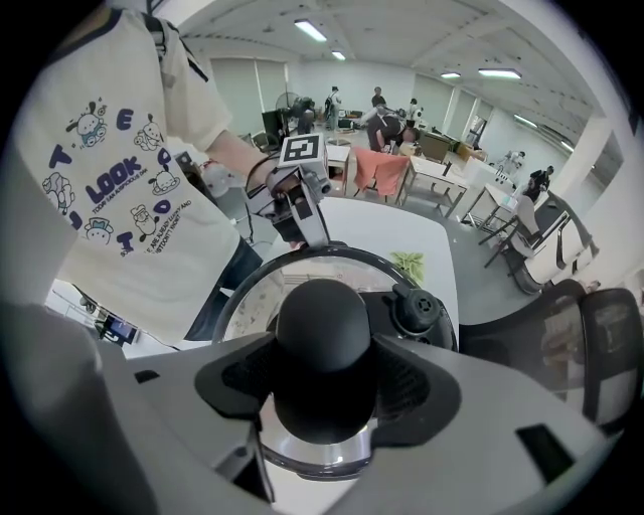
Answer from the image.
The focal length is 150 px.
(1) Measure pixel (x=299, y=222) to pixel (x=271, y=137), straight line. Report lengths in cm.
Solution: Roughly 420.0cm
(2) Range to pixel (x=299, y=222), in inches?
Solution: Roughly 7.7in
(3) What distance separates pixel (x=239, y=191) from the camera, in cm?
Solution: Roughly 211.0cm
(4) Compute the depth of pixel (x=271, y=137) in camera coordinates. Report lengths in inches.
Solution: Roughly 116.5in
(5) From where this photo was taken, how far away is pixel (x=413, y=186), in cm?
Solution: Roughly 180.9cm
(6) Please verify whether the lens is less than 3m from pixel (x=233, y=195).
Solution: Yes
